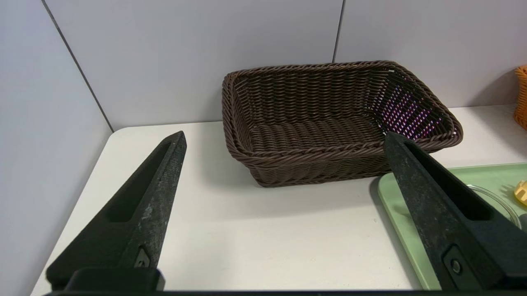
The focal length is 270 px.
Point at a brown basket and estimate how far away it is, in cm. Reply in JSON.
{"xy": [329, 123], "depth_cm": 47.9}
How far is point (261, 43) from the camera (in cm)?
40.8
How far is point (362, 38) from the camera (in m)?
0.41
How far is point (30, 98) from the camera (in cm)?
31.6
